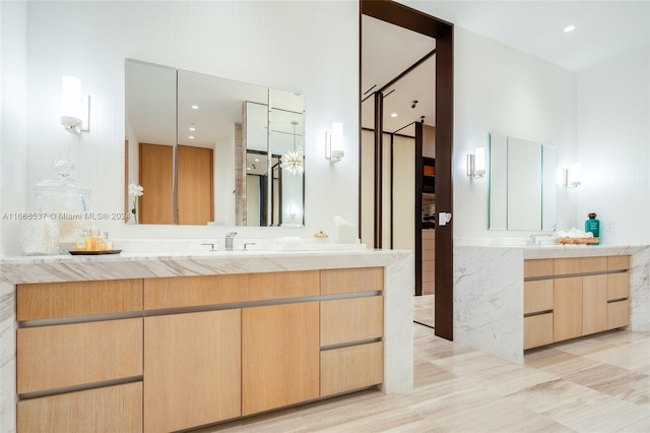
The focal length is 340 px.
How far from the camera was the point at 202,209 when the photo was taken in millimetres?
2191

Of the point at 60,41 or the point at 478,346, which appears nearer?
the point at 60,41

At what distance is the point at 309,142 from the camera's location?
250 cm

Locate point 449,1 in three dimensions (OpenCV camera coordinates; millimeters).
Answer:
(1062, -1833, 2863)

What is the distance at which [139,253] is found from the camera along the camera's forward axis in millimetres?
1889

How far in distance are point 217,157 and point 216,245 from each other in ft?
1.94

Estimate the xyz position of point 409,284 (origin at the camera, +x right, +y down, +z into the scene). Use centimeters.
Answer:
(54, 43, 214)

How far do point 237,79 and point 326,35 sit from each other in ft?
2.68

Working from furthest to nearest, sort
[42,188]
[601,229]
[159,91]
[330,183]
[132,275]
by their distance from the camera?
1. [601,229]
2. [330,183]
3. [159,91]
4. [42,188]
5. [132,275]

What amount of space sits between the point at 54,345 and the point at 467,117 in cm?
348

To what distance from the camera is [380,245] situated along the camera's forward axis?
209 inches

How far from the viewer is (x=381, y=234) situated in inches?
209

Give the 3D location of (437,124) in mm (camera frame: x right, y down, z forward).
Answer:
(1103, -904, 3299)

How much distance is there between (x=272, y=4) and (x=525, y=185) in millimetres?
3074

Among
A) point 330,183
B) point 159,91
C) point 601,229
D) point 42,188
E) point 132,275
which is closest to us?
point 132,275

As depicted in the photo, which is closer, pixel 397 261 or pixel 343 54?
pixel 397 261

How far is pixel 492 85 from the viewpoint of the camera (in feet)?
11.3

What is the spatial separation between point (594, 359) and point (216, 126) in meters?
3.36

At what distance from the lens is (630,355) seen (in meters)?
2.73

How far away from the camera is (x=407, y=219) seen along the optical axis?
566 cm

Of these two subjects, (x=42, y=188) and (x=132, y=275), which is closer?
(x=132, y=275)

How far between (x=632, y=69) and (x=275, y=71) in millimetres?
3963

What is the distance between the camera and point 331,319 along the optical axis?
1907 millimetres
